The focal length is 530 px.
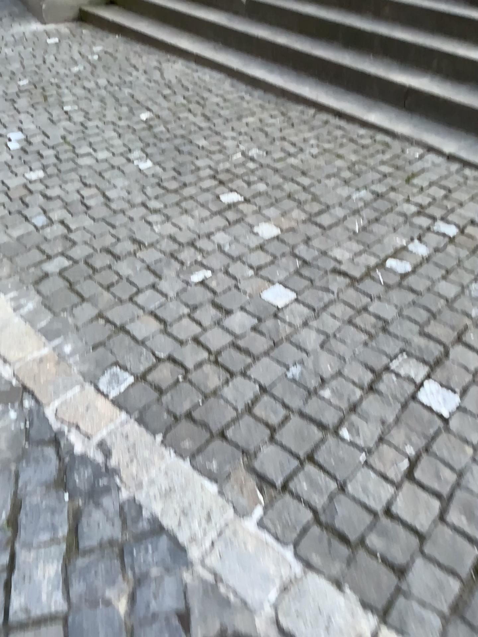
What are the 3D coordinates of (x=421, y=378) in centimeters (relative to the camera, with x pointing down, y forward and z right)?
(21, 168, 58)

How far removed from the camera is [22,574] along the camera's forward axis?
3.97ft

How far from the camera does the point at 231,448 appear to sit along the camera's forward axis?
4.85 feet

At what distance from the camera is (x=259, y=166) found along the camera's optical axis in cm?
287

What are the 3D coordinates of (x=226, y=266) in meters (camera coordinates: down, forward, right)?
(-0.18, 2.15, -0.05)

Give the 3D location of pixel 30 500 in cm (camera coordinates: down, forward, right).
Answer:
(49, 137, -54)

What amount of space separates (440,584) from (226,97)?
339cm

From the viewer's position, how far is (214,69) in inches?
167

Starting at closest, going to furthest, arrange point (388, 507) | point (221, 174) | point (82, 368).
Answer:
point (388, 507), point (82, 368), point (221, 174)

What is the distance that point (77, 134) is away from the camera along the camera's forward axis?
323 centimetres

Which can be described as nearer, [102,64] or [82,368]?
[82,368]

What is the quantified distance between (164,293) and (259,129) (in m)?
1.69

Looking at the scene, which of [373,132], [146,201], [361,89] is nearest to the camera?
[146,201]

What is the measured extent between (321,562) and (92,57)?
4.56 metres

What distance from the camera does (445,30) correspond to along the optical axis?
3518 mm

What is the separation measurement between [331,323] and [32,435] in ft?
3.41

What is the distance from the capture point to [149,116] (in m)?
3.45

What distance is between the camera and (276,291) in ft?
6.62

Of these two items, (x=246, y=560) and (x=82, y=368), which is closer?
(x=246, y=560)

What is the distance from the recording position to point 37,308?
198 cm

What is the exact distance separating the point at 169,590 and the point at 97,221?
66.6 inches

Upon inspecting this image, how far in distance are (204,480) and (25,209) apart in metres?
1.76

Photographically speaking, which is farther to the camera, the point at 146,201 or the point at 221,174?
the point at 221,174
